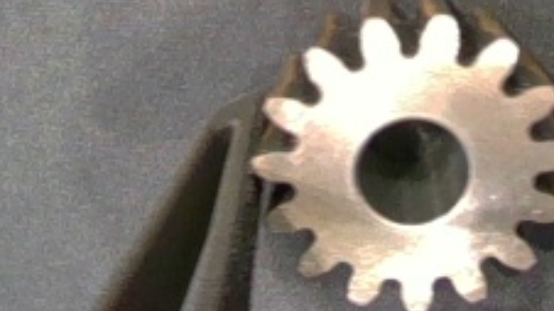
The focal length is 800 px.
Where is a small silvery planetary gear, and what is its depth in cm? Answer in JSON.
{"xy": [413, 162], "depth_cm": 12.4}
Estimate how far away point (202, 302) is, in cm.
8.3
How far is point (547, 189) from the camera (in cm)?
11.0
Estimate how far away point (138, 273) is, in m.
0.087
